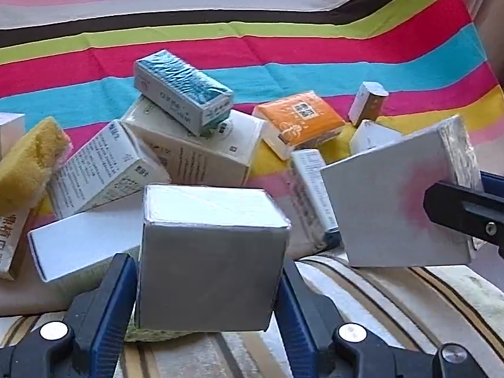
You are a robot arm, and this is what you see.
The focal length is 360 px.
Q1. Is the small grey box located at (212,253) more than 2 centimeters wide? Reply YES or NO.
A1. YES

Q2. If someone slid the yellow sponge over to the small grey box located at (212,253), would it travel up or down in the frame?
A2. down

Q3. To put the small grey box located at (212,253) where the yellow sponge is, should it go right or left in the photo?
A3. left

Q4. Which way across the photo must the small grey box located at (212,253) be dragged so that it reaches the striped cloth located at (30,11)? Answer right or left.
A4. left

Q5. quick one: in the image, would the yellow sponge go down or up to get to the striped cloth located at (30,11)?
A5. up

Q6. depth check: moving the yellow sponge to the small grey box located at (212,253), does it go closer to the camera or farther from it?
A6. closer

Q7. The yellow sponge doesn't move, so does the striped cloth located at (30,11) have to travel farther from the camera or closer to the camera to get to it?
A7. closer

